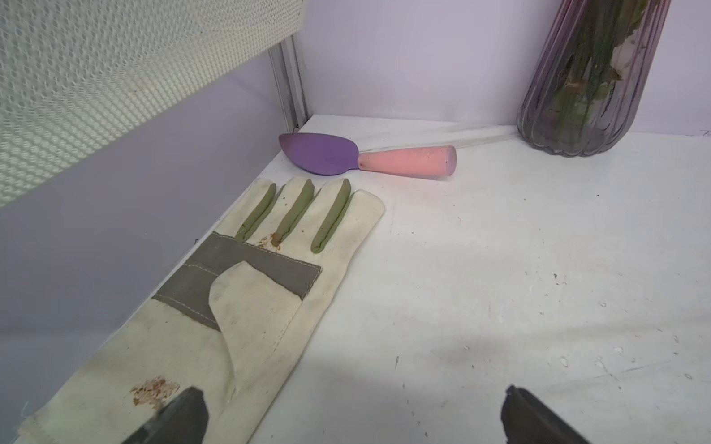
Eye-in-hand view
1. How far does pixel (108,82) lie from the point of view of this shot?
Looks like 13.6 centimeters.
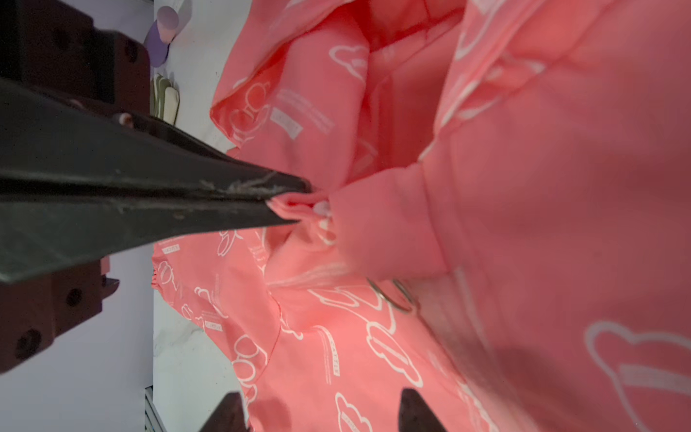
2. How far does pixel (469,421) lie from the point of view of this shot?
Looks like 14.0 centimeters.
